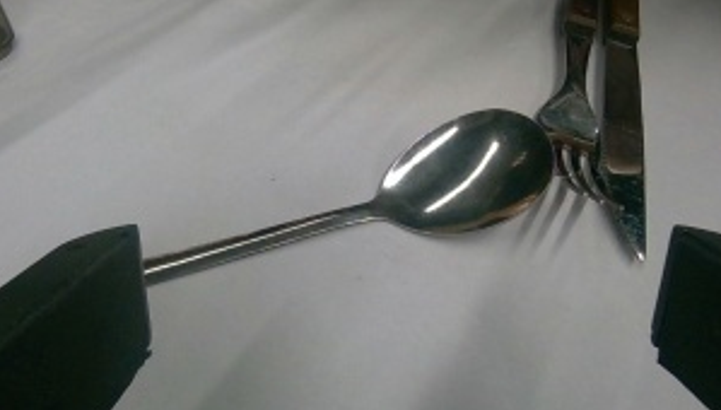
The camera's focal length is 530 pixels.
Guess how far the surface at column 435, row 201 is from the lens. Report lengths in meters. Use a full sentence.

The camera is separated from the surface at column 435, row 201 by 0.148 meters.

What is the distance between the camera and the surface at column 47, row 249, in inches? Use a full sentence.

The depth of the surface at column 47, row 249 is 5.2 inches.

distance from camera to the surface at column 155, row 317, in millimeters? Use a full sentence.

The distance from the camera to the surface at column 155, row 317 is 126 millimeters.

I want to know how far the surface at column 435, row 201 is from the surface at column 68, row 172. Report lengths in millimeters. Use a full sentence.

The vector from the surface at column 435, row 201 to the surface at column 68, row 172 has a length of 104 millimeters.

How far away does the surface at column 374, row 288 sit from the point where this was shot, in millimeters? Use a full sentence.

From the lens, the surface at column 374, row 288 is about 140 millimeters away.

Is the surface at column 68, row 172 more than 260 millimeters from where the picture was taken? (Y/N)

N

